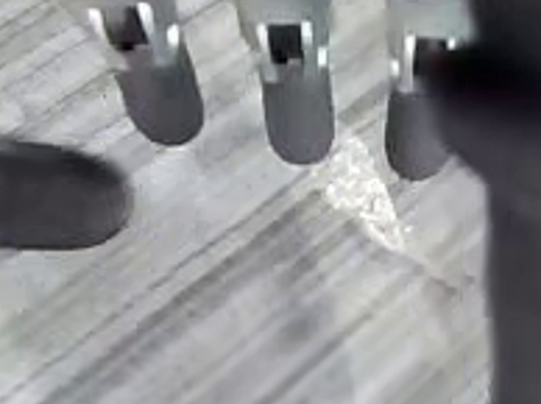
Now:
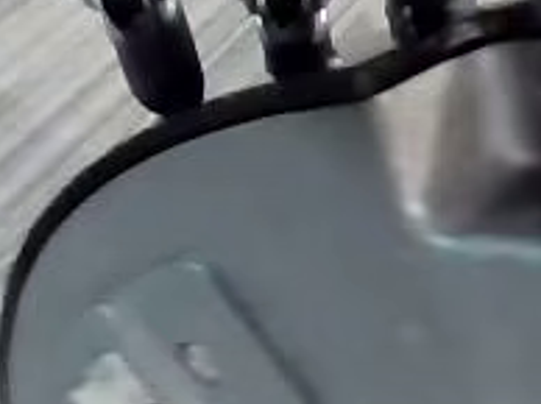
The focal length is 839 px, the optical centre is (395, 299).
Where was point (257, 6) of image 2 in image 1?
on the gripper
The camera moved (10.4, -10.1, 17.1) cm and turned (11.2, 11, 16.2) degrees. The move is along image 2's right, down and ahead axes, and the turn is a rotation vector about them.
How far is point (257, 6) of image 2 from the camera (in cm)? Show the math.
In image 1: it moves with the camera, so can't triangulate
Depth by eye ~ 15.7 cm
